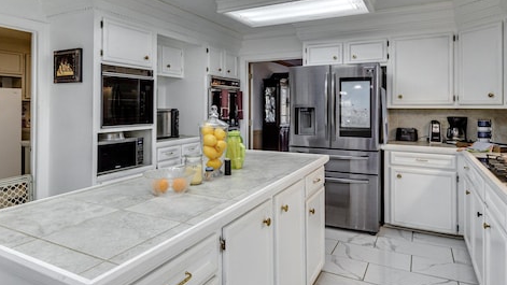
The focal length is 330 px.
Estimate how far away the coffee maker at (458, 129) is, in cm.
373.6
